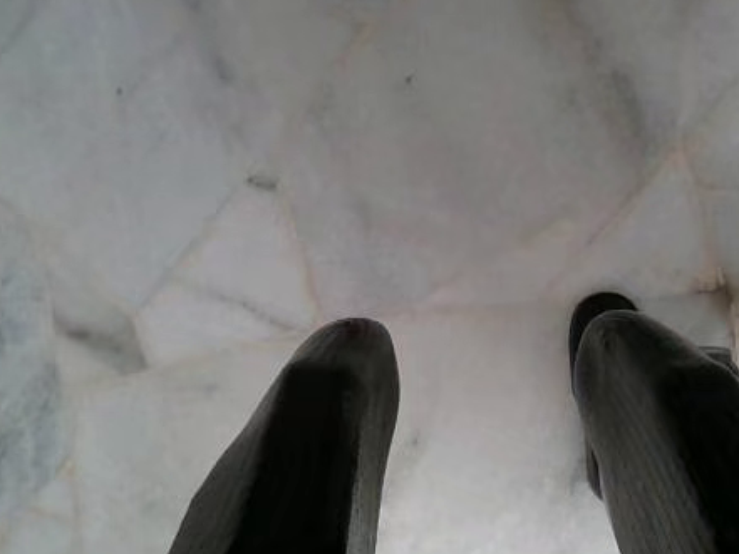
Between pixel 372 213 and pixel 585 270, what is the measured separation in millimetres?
217

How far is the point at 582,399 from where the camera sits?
101 millimetres

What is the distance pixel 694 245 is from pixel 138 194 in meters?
0.571

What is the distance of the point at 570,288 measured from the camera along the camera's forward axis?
0.629 meters

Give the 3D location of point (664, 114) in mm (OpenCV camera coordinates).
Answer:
(281, -156, 619)

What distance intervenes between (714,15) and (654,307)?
28.3 cm

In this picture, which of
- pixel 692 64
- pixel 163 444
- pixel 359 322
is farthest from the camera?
pixel 163 444

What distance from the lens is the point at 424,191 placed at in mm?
670

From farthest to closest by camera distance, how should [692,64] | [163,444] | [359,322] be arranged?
[163,444] > [692,64] > [359,322]

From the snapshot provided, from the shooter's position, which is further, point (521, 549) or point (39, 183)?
point (39, 183)

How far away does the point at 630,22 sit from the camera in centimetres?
62.9

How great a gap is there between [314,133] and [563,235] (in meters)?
0.274

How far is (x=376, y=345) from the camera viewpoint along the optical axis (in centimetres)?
9.3

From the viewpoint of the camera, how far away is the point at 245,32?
0.727 meters

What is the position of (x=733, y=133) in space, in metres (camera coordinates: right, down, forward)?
(0.343, -0.137, 0.604)

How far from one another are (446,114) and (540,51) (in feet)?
0.361

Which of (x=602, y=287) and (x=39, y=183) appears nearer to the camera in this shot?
(x=602, y=287)

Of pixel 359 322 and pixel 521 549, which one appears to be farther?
pixel 521 549

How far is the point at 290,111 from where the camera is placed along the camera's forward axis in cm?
70.9

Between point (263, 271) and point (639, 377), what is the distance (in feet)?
2.112

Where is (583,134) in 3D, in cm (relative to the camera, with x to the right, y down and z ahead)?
(20.8, -13.8, 63.7)

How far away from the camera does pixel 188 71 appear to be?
0.744m

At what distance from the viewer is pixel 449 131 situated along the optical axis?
0.669 meters
